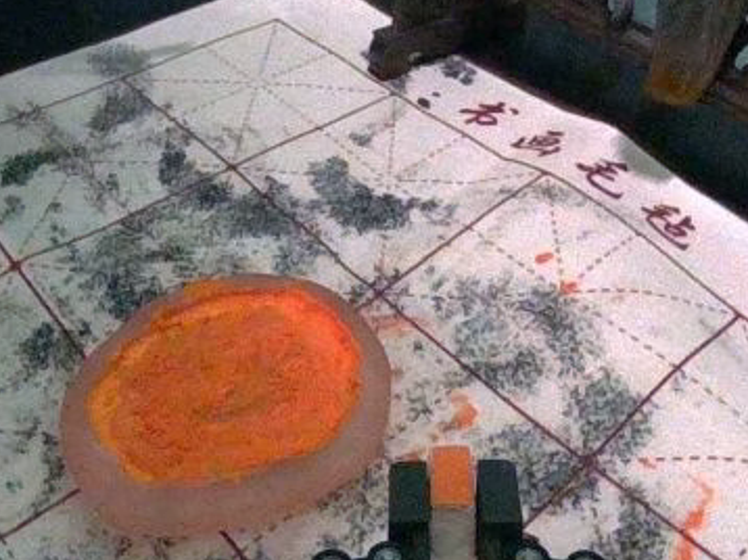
With the gripper opened to 8 cm, will the round dish fit between the fingers?
A) No B) Yes
Answer: A)
